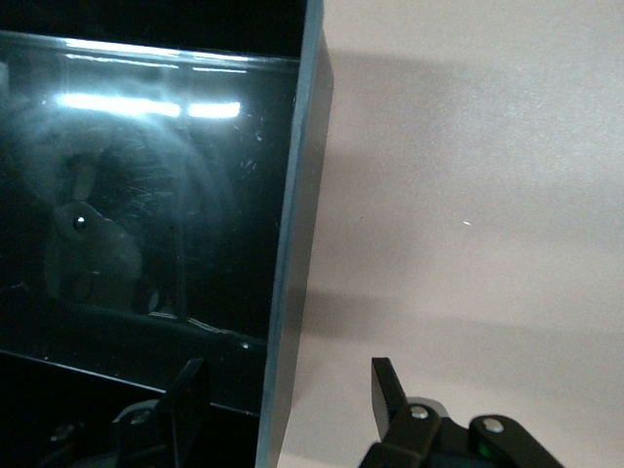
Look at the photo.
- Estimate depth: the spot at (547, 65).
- 17.7 cm
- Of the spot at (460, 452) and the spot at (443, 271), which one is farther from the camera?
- the spot at (443, 271)
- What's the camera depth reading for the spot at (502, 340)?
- 21.0 cm
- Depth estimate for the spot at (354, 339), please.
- 22.5 cm
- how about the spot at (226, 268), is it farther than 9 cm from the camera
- yes
